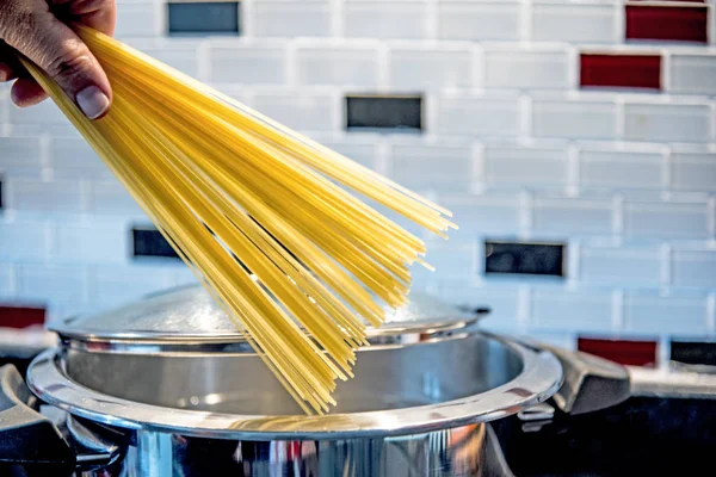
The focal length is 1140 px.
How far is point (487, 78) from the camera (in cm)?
82.4
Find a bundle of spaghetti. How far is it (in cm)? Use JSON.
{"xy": [257, 216], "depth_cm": 50.8}
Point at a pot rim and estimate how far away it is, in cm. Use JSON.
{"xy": [303, 428], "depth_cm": 49.6}
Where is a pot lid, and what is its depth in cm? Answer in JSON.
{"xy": [217, 324], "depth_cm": 59.1}
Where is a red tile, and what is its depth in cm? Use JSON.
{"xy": [667, 23], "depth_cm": 80.7}
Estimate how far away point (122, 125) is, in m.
0.51
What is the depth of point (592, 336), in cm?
83.4
